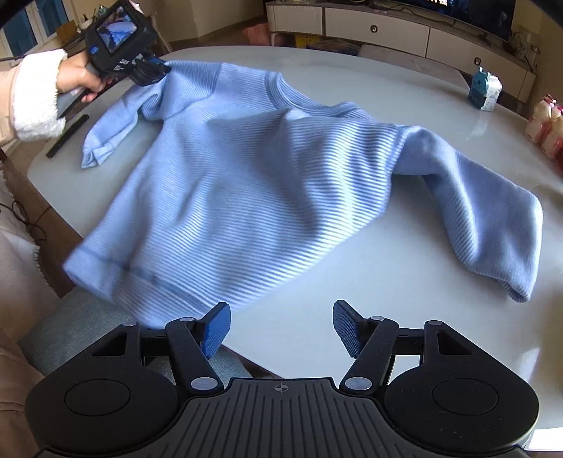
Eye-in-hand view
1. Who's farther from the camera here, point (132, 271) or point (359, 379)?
Point (132, 271).
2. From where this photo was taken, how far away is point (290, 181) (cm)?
23.8 cm.
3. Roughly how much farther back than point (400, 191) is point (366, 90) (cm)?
13.1 cm.
